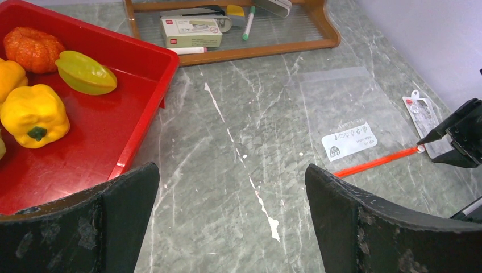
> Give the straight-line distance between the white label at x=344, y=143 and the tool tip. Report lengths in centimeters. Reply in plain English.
From the fingertips, the distance to the white label at x=344, y=143 comes to 42.2 cm.
